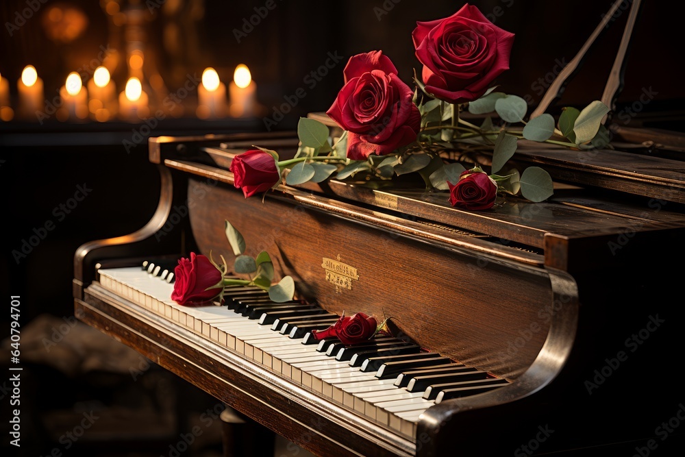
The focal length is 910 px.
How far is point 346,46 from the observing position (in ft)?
17.9

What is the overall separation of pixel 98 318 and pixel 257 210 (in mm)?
671

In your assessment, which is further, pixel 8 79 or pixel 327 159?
pixel 8 79

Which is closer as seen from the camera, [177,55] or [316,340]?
[316,340]

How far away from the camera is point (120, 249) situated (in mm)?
2955

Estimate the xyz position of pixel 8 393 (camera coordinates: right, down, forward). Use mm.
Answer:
(-1563, 773, 4238)

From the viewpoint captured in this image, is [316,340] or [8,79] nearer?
[316,340]

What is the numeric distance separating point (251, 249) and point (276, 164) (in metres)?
0.45

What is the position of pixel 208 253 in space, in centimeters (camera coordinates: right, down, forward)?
(-43, 8, 292)

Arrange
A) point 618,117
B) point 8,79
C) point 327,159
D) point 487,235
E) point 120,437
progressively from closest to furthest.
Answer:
point 487,235 → point 327,159 → point 618,117 → point 120,437 → point 8,79

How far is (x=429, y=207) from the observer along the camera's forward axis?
1.94 meters

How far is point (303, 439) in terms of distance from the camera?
6.17 ft

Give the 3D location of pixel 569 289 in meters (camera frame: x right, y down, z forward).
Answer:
(0.39, 0.11, 1.56)

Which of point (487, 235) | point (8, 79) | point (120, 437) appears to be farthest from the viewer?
point (8, 79)

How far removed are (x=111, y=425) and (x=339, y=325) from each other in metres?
2.66

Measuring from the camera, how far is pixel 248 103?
5301 mm

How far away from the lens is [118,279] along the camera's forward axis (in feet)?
9.11

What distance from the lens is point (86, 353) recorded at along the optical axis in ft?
15.6

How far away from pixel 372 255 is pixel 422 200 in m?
0.21

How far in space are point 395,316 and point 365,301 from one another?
118 mm

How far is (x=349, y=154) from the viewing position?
6.89 feet

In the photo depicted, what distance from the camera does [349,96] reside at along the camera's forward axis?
202 cm

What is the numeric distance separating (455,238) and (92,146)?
11.7 ft
